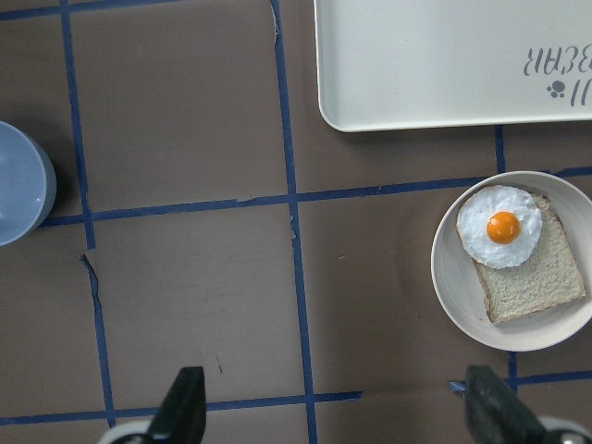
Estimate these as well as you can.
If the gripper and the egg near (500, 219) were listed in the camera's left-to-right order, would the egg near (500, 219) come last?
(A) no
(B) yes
B
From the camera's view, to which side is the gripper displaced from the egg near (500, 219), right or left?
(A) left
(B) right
A
